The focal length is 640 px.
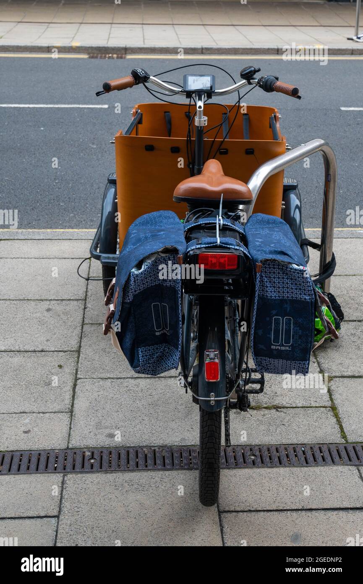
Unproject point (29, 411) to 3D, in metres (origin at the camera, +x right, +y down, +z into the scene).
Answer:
(-0.84, 0.66, 3.55)

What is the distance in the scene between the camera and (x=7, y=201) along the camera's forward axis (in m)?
6.48

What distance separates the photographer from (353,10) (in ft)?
55.1

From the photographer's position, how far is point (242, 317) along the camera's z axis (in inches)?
108

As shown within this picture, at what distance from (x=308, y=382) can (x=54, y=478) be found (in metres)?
1.59

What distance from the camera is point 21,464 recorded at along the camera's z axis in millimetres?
3197

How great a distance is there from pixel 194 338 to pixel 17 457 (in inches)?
45.2

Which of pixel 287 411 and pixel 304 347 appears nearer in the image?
pixel 304 347

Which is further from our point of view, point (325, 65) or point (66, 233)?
point (325, 65)

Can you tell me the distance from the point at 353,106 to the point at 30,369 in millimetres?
7288

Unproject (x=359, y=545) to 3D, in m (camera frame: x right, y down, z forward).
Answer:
(0.77, 1.10, 2.78)

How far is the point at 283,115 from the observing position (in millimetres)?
8906

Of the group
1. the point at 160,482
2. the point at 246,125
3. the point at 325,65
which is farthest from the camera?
the point at 325,65

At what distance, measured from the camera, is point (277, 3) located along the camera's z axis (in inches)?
685

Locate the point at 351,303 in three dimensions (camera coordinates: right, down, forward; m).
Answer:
(1.23, 0.08, 4.66)

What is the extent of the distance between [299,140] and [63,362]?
16.8ft

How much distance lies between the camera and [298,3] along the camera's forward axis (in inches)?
684

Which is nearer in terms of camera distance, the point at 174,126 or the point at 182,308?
the point at 182,308

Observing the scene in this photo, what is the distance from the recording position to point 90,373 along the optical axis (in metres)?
3.89

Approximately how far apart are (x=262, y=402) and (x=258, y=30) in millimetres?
12646

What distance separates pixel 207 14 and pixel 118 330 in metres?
15.3

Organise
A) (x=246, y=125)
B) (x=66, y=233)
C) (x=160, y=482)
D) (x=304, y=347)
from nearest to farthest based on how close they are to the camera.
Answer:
(x=304, y=347) < (x=160, y=482) < (x=246, y=125) < (x=66, y=233)

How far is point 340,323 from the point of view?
443cm
